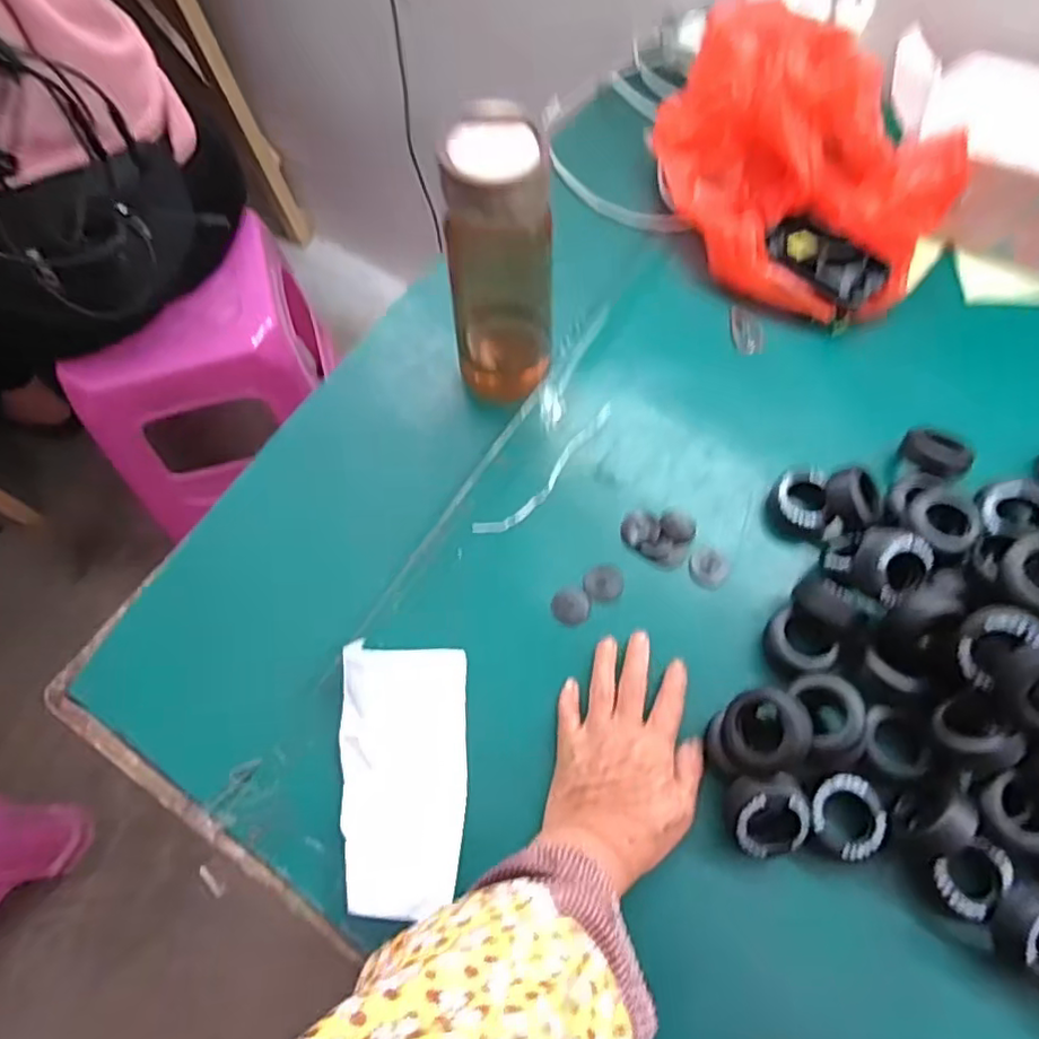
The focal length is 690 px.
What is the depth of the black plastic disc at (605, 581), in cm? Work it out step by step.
Endpoints: (583, 584), (623, 584)
Physical span ~ 3.0 cm
Span in pixels = 623 - 583 = 40 px
Distance from the camera = focal length * physical span / span in pixels = 690 * 3.0 / 40 = 51.8 cm
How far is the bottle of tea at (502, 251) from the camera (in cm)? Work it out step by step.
Endpoints: (491, 99), (508, 404)
Physical span ~ 21.9 cm
Span in pixels = sqrt((508 - 491)**2 + (404 - 99)**2) = 305 px
Distance from the camera = focal length * physical span / span in pixels = 690 * 21.9 / 305 = 49.5 cm
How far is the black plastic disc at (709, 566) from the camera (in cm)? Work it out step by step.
Endpoints: (709, 548), (709, 589)
Physical span ~ 3.0 cm
Span in pixels = 589 - 548 = 41 px
Distance from the camera = focal length * physical span / span in pixels = 690 * 3.0 / 41 = 50.5 cm
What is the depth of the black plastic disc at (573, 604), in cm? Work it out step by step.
Endpoints: (550, 606), (590, 606)
Physical span ~ 2.9 cm
Span in pixels = 590 - 550 = 40 px
Distance from the camera = focal length * physical span / span in pixels = 690 * 2.9 / 40 = 50.0 cm
